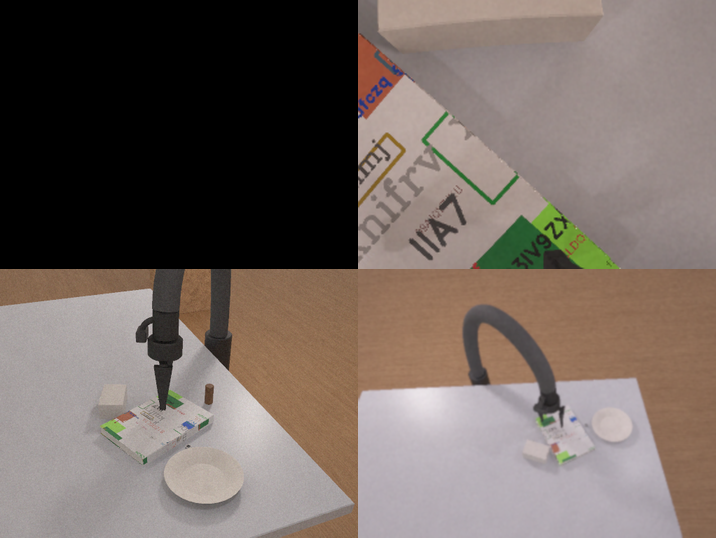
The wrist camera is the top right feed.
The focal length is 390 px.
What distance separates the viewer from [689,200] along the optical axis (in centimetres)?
19.7

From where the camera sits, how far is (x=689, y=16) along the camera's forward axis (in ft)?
0.657

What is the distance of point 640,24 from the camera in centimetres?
19.7

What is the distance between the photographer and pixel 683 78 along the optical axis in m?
0.199

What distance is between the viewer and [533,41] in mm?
188

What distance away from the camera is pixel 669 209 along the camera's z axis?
196 millimetres
